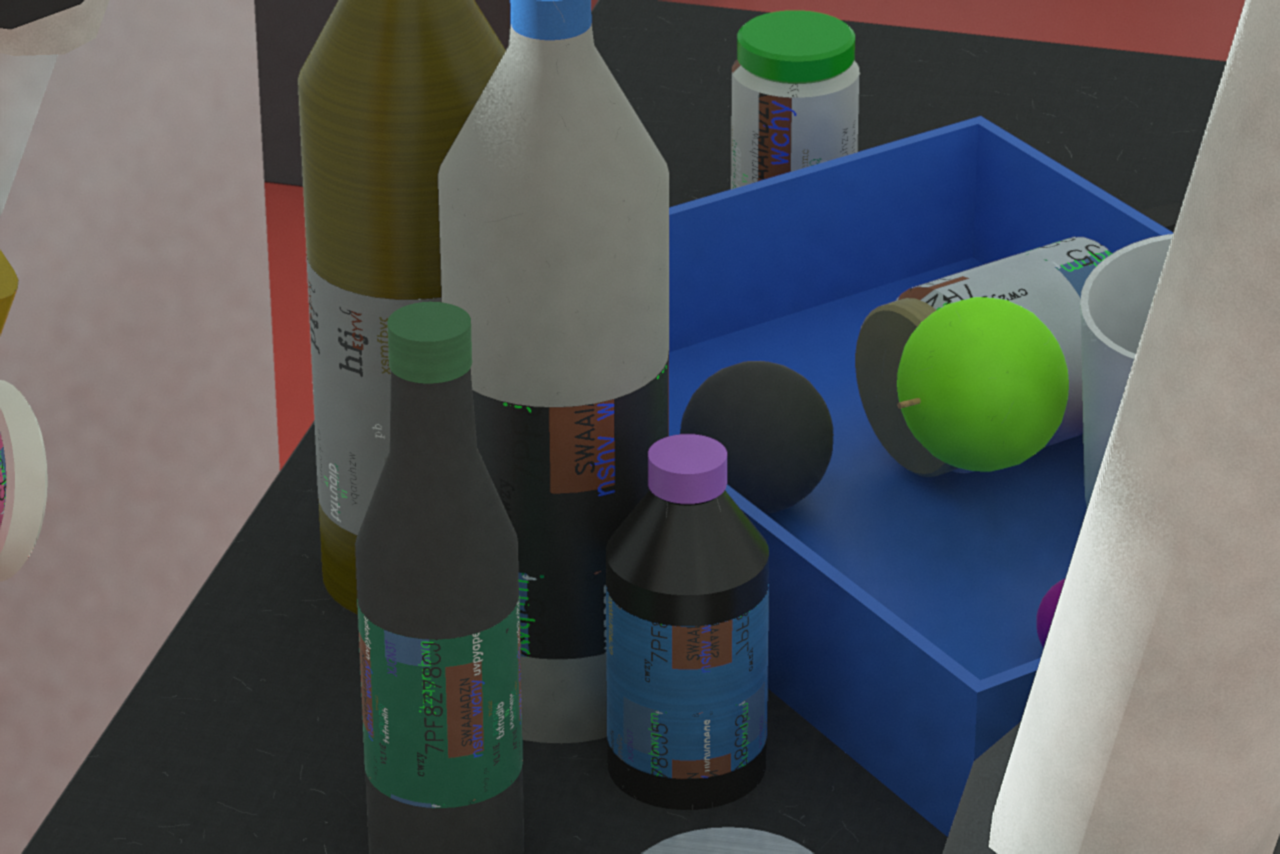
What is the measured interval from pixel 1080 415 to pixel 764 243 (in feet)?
0.646

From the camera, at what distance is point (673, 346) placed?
193.1 centimetres

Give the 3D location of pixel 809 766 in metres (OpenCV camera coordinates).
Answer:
(0.067, 0.135, 1.643)

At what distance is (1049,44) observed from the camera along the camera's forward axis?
2235 millimetres

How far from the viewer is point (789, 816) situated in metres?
1.613

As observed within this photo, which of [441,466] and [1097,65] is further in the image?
[1097,65]

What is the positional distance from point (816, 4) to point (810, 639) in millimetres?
2882

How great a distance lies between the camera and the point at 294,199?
4077 millimetres

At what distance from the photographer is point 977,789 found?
1.314 meters

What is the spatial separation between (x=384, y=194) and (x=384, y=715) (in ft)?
0.723

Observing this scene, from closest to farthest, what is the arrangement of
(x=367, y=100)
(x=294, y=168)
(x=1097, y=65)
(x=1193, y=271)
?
(x=1193, y=271) → (x=367, y=100) → (x=1097, y=65) → (x=294, y=168)

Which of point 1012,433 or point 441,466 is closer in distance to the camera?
point 441,466

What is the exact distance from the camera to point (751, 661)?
1596 mm

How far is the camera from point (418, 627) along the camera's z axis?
1.510 metres

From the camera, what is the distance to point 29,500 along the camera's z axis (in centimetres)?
134.4

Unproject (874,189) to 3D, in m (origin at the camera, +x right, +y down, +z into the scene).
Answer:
(0.111, -0.112, 1.959)

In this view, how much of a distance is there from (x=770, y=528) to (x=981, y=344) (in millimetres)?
127

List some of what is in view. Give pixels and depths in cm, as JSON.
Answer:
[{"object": "bottle", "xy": [687, 636], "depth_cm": 157.6}]
